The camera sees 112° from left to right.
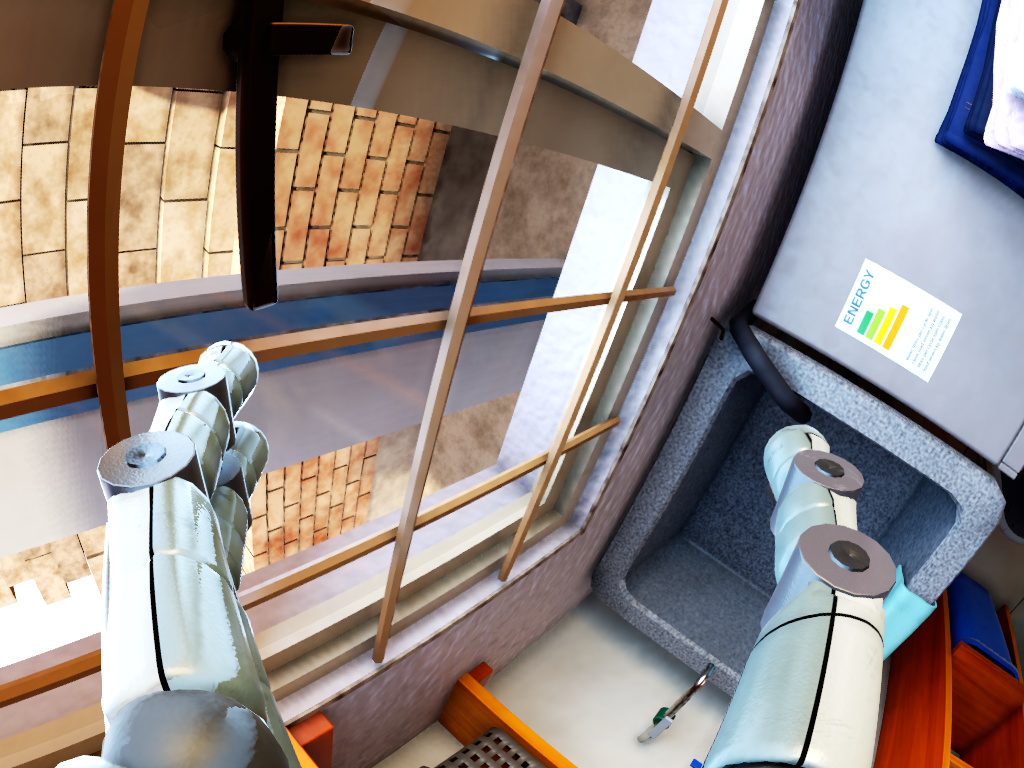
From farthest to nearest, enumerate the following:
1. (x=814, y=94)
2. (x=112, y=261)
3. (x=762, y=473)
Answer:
(x=762, y=473) → (x=814, y=94) → (x=112, y=261)

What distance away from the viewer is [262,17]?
5.05 inches

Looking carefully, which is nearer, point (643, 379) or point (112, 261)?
point (112, 261)

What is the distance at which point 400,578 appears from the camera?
36.6 centimetres

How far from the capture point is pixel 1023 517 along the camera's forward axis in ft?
2.644

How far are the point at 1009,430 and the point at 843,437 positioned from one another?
345 millimetres

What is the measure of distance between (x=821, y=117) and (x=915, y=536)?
0.675m

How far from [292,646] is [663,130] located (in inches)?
20.09

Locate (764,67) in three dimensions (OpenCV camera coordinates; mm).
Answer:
(257, -322, 423)

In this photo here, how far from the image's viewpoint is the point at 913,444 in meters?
0.537

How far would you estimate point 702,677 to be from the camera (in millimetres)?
698

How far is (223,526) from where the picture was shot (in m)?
0.092

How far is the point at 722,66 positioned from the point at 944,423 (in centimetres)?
51.6

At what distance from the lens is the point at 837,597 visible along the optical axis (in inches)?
2.51

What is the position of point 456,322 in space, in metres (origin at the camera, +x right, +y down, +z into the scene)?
(-0.029, -0.032, 0.271)

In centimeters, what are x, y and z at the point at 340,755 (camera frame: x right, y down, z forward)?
(-20.4, 44.2, 49.3)

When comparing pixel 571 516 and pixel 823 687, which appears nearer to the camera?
pixel 823 687

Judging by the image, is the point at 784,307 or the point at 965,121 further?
the point at 784,307

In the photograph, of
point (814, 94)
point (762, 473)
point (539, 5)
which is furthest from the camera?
point (762, 473)

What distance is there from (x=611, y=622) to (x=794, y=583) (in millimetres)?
1068

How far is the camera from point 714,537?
991mm

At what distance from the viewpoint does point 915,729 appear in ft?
2.289

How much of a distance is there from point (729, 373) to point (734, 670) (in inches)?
20.90
